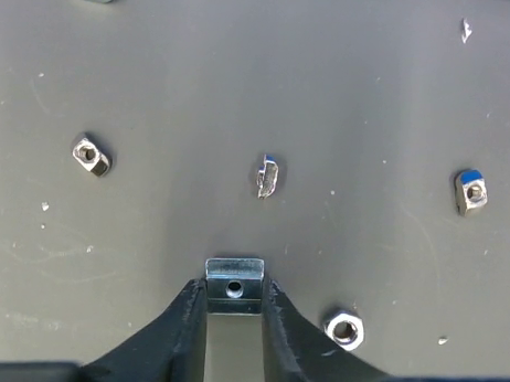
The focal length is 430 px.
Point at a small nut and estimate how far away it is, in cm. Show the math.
Position in the image: (86, 151)
Endpoints: (73, 140), (105, 172)
Span in pixels = sqrt((105 - 73)^2 + (172 - 140)^2) = 45 px
Actual span ≈ 1.6 cm
Depth = focal length * actual span / span in pixels = 430 * 1.6 / 45 = 15.3 cm
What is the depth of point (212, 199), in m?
0.149
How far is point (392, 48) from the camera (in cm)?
14.3
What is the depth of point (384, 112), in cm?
14.5
